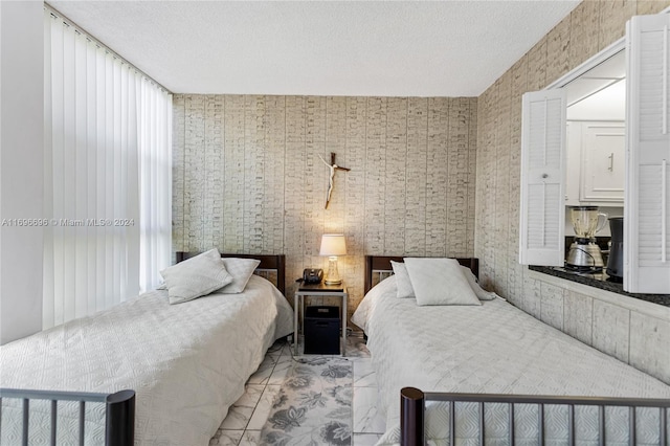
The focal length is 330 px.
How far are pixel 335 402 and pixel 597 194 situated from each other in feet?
8.83

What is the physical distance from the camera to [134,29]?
7.82ft

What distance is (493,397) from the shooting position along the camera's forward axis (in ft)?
3.59

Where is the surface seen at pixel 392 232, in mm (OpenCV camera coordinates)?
(625, 109, 3586)

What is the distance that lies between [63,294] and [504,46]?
12.1 ft

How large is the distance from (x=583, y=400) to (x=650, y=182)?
0.95 meters

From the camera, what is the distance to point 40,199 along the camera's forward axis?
2.06 meters

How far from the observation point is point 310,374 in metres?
2.75

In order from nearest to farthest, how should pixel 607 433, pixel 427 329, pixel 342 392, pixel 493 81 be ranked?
pixel 607 433, pixel 427 329, pixel 342 392, pixel 493 81

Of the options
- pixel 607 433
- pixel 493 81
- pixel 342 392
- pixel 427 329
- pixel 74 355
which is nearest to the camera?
pixel 607 433

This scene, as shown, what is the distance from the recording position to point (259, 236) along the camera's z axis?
3.62 meters

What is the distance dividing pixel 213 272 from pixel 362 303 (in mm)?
1477

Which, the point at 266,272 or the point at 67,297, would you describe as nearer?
the point at 67,297

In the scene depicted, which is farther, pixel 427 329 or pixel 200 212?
pixel 200 212

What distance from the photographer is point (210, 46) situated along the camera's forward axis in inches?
102

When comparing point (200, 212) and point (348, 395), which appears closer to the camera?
point (348, 395)

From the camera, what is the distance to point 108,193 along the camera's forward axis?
2.65 meters

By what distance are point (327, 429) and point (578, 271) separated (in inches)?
73.7

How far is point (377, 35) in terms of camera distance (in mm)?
2377

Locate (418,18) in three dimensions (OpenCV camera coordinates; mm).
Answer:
(557, -1370, 2189)

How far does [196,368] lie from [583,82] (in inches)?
117

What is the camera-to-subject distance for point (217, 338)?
6.56 ft

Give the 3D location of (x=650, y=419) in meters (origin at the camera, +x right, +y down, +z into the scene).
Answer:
(1.18, 0.73, 1.22)
